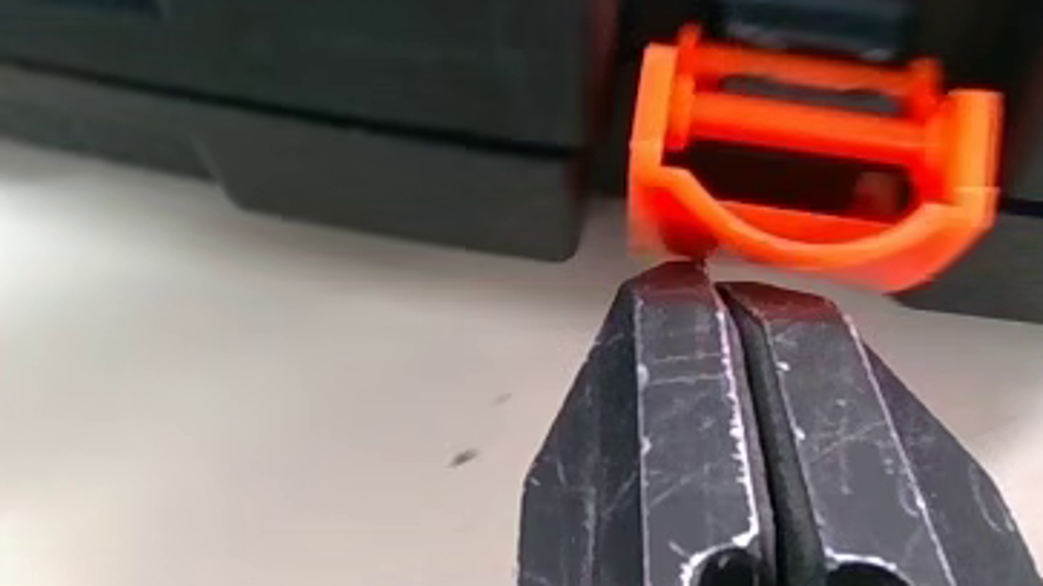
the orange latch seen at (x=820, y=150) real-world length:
0.029 metres
